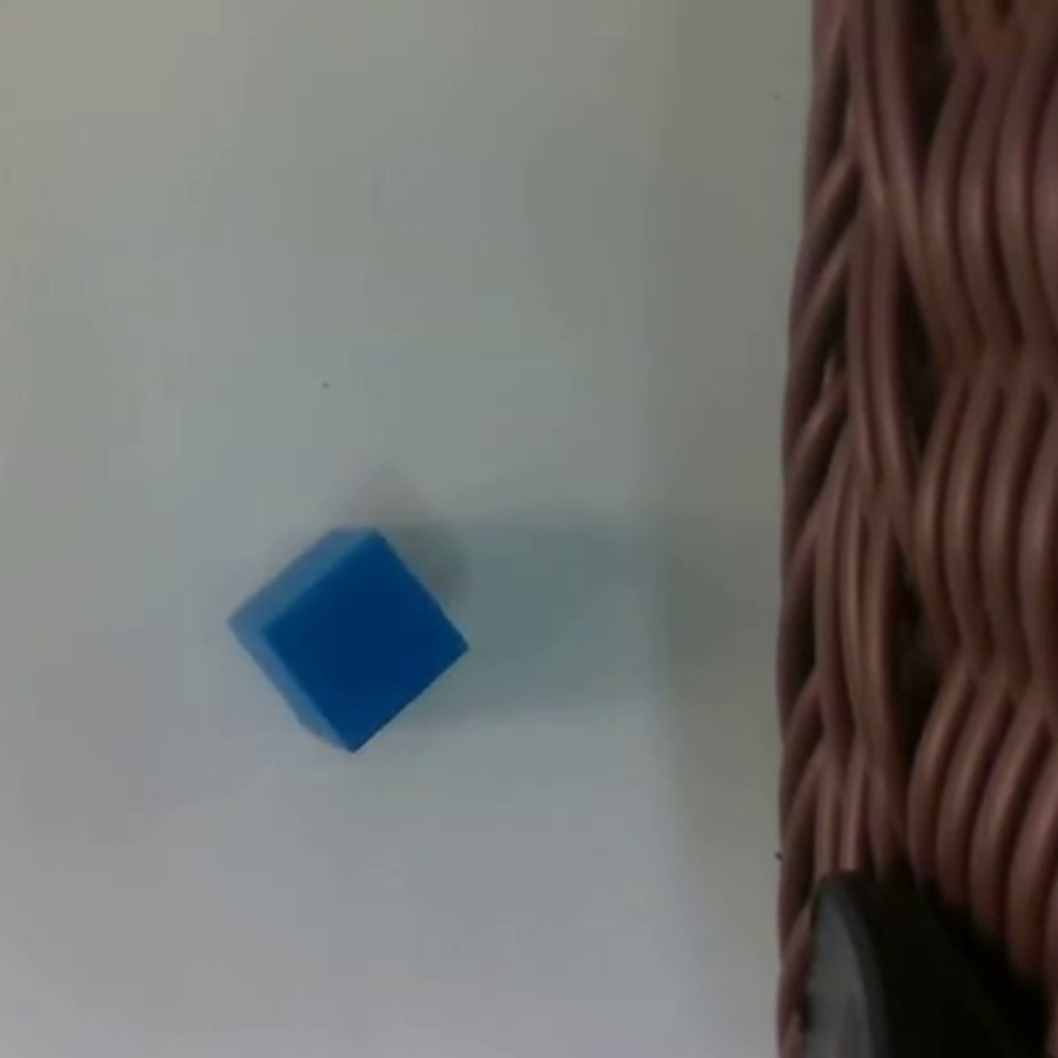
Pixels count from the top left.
breadth of the smaller blue block = 34 mm.
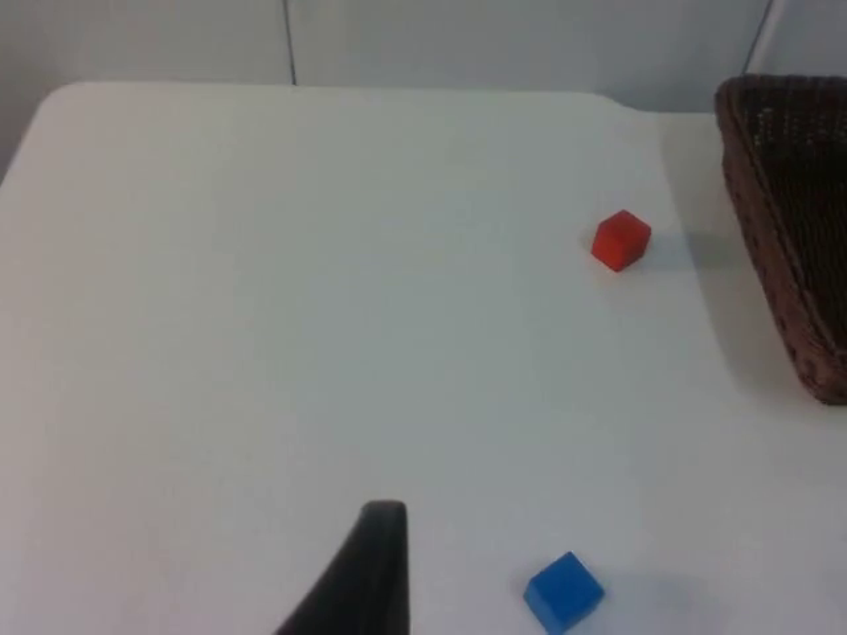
breadth of the red block at (618, 241) = 41 mm.
